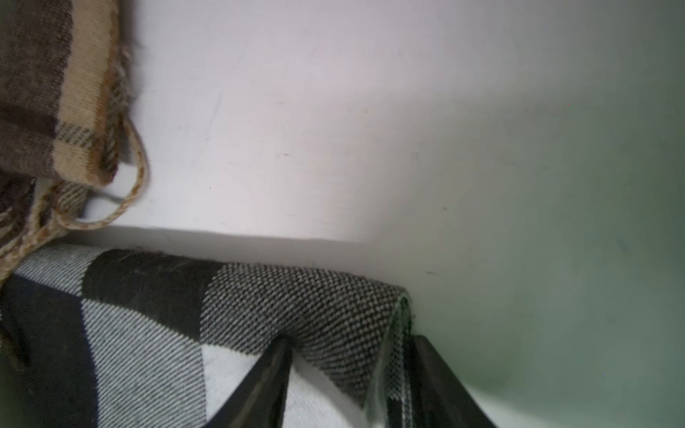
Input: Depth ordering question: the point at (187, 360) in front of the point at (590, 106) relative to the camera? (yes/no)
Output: no
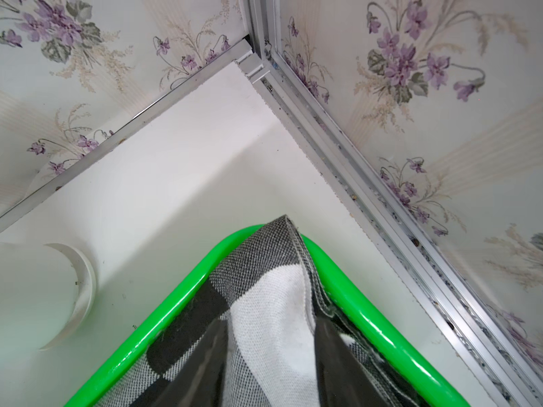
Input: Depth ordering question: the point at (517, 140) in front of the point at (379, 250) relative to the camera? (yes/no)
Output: yes
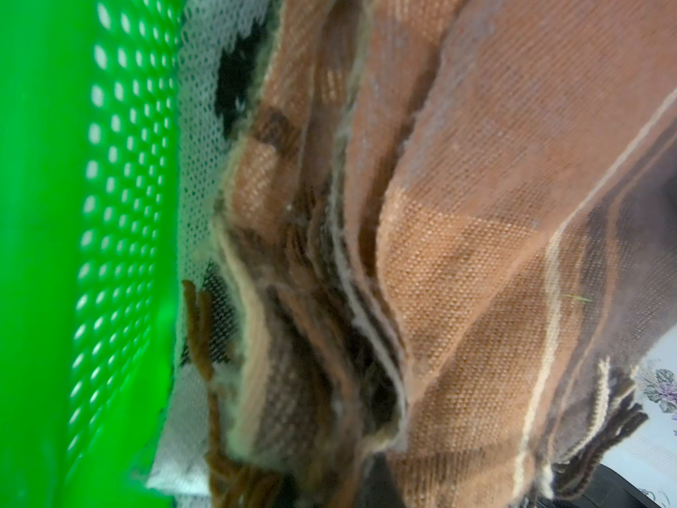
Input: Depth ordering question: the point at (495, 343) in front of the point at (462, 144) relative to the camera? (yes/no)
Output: no
